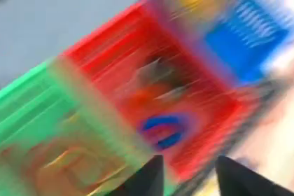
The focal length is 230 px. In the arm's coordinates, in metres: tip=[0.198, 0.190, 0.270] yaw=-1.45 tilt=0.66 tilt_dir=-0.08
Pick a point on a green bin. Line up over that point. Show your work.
Green bin: pixel (9, 140)
Where the gripper would land: (168, 180)
Error right in the image ≈ -0.148 m
Error up in the image ≈ 0.037 m
Image right, in the arm's axes = (cos(yaw), sin(yaw)) = (cos(-1.45), sin(-1.45)) = (0.121, -0.993)
Image up, in the arm's axes = (-sin(yaw), cos(yaw)) = (0.993, 0.121)
Move = error right × image right + error up × image up = -0.148 × (0.121, -0.993) + 0.037 × (0.993, 0.121) = (0.019, 0.151) m
New position = tip + move = (0.198, 0.190) + (0.019, 0.151) = (0.217, 0.341) m
Length of the move = √(0.019² + 0.151²) = 0.152 m
Already lined up (within 0.02 m)? 0.152 ≥ 0.02, so no
